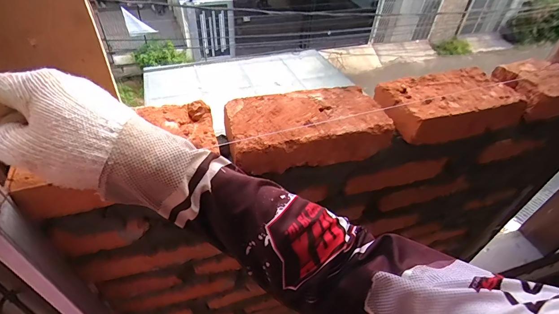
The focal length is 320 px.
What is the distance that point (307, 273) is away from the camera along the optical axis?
0.304 m

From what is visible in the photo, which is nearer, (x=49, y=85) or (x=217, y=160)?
(x=49, y=85)

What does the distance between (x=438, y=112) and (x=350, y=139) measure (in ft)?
0.433

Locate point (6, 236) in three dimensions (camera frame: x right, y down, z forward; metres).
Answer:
(-0.233, 0.068, 0.272)

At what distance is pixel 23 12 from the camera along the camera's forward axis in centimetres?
29.8

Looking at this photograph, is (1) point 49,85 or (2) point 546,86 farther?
(2) point 546,86

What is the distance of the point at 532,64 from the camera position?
547mm

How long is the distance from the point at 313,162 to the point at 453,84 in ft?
0.896

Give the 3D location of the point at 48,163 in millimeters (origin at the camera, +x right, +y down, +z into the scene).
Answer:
(-154, 4, 213)

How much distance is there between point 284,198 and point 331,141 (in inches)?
4.44

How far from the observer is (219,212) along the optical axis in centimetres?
26.3

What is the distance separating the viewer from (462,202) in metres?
0.651

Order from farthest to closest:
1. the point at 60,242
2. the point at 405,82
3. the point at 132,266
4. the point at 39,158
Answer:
the point at 405,82
the point at 132,266
the point at 60,242
the point at 39,158

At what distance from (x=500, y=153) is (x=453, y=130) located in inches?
7.41

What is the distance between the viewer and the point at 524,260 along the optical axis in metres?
1.320

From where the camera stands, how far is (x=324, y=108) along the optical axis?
0.417m

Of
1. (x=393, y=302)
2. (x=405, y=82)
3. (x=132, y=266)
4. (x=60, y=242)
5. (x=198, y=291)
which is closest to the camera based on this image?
(x=393, y=302)

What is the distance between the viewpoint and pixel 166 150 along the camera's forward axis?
23.6 centimetres

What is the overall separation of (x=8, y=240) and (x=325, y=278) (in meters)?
0.282

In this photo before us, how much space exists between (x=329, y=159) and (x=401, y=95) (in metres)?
0.149

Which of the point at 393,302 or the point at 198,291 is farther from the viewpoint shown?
the point at 198,291

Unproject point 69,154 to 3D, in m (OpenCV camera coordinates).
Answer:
(-0.140, -0.001, 0.213)

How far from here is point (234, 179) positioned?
0.886ft
